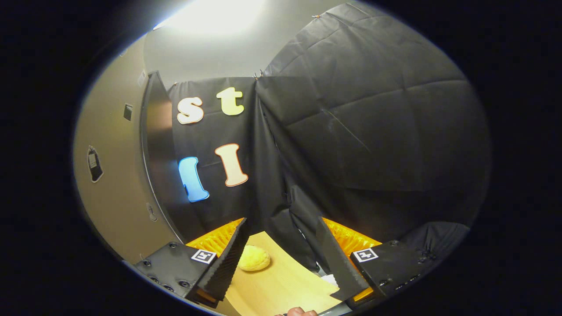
I need to know: is pixel x=259, y=129 over 41 cm from the camera? yes
I need to know: is pixel x=304, y=263 over 50 cm from the camera? yes
I need to know: is pixel x=369, y=123 over 30 cm from the camera? yes
I need to know: is pixel x=175, y=229 over 50 cm from the camera? no
